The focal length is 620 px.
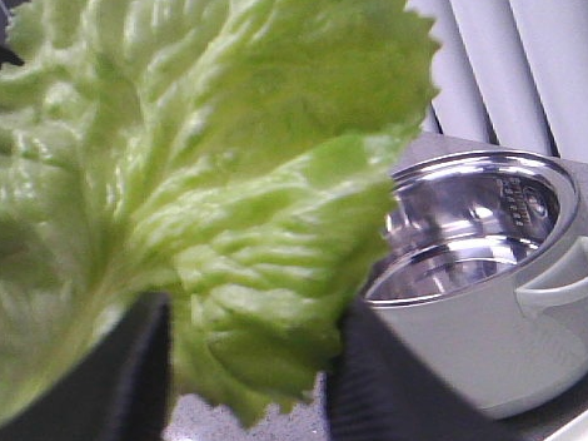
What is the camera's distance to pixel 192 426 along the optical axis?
0.645 m

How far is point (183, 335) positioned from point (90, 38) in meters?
0.071

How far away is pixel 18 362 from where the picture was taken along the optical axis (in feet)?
0.442

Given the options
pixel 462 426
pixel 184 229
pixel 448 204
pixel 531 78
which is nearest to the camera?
pixel 462 426

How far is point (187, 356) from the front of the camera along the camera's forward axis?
11.9cm

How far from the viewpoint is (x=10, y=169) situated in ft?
0.444

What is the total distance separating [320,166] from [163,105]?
0.038 metres

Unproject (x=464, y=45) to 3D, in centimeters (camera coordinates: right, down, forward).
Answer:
(25.0, -25.7, 92.2)

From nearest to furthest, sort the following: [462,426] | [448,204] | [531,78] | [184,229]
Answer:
[462,426] < [184,229] < [448,204] < [531,78]

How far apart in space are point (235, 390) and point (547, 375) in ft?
1.380

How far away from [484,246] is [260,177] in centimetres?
54.6

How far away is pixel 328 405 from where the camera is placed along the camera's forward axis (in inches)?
4.51

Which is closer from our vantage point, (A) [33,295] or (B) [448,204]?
(A) [33,295]

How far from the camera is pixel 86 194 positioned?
0.134 meters

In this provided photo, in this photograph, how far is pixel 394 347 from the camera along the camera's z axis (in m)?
0.101

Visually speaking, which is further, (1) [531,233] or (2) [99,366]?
(1) [531,233]

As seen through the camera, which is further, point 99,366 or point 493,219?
point 493,219

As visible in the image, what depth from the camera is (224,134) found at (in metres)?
0.128

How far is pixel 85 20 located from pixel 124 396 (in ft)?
0.293

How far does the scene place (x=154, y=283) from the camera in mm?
125

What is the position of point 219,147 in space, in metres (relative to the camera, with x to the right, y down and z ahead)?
(-0.016, -0.015, 0.128)

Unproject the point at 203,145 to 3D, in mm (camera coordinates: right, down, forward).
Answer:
(-19, -16, 128)

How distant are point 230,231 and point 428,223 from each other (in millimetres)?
559
